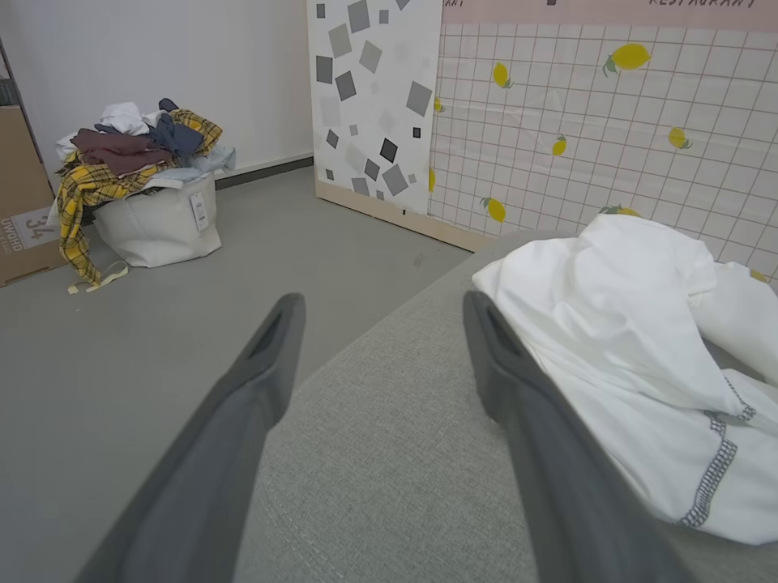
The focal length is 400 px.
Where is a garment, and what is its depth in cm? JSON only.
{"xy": [126, 152], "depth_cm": 104.4}
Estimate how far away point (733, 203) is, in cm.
80.4
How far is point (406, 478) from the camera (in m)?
0.246
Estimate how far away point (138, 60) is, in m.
1.413
